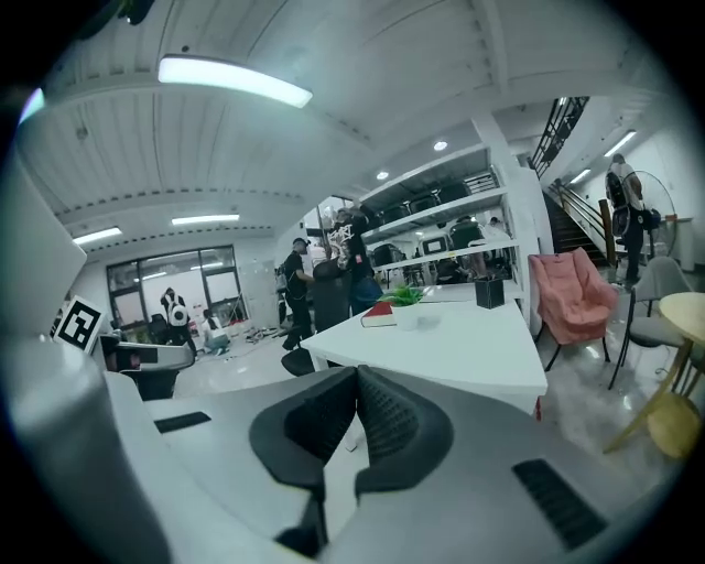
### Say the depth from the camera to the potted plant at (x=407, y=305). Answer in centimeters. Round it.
I'd estimate 60 cm.

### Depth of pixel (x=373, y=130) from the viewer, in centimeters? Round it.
190 cm or so.

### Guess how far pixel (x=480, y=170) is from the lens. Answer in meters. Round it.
About 1.41 m.

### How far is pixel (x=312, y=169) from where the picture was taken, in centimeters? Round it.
256 cm from the camera.

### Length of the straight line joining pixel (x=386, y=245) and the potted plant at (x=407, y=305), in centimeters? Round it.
My estimate is 153 cm.

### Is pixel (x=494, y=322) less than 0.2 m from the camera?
No

